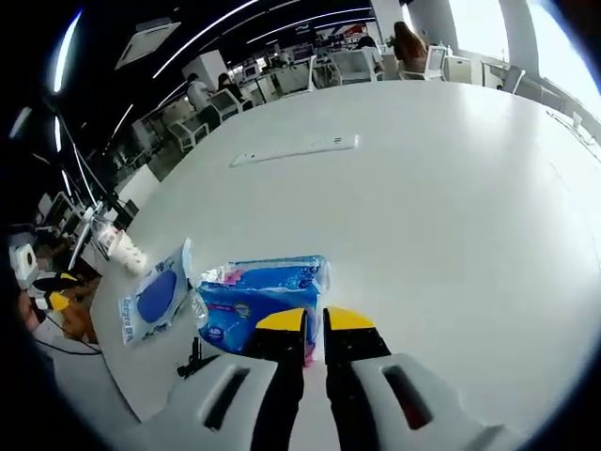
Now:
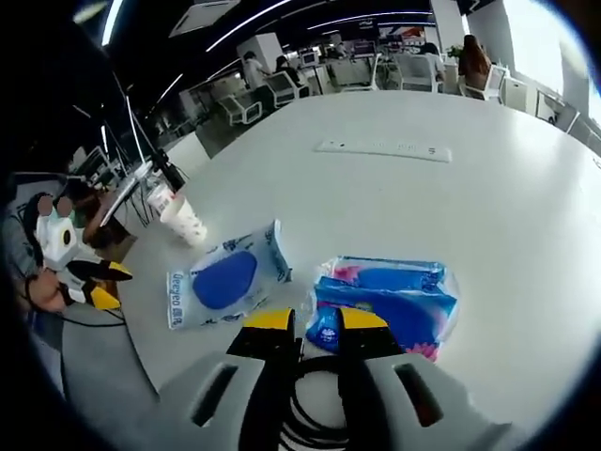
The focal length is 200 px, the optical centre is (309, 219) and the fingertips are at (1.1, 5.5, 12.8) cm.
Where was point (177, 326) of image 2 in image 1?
[129, 342]
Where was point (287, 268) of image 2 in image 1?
[186, 278]
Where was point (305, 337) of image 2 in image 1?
[200, 337]
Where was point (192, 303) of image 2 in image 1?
[138, 321]
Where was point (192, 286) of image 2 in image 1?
[137, 306]
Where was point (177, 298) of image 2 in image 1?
[128, 319]
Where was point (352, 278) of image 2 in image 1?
[235, 281]
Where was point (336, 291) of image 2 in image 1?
[215, 293]
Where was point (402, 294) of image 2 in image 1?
[267, 292]
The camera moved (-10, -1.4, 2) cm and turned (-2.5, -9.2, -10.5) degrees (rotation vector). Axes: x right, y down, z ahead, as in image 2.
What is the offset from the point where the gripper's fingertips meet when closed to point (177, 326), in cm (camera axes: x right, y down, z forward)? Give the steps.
In image 1: (129, 342)
Lens distortion: too large to triangulate
Depth by eye ≈ 20.1 cm
Right of the camera ≈ -18.3 cm
Down from the camera ≈ 14.8 cm
Offset = (right, down, depth) - fingertips = (-18.3, 14.8, 20.1) - (1.1, 5.5, 12.8) = (-19.4, 9.3, 7.3) cm
Between the fingers? no
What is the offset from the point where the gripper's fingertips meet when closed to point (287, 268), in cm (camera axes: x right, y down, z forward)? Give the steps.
In image 1: (186, 278)
Lens distortion: too large to triangulate
Depth by eye ≈ 20.4 cm
Right of the camera = (x - centre x) * depth / focal length = (287 - 309) * 20.4 / 200 = -2.2 cm
Down from the camera = (y - centre y) * depth / focal length = (268 - 219) * 20.4 / 200 = 5.0 cm
Offset = (right, down, depth) - fingertips = (-2.2, 5.0, 20.4) - (1.1, 5.5, 12.8) = (-3.3, -0.5, 7.6) cm
Between the fingers? no
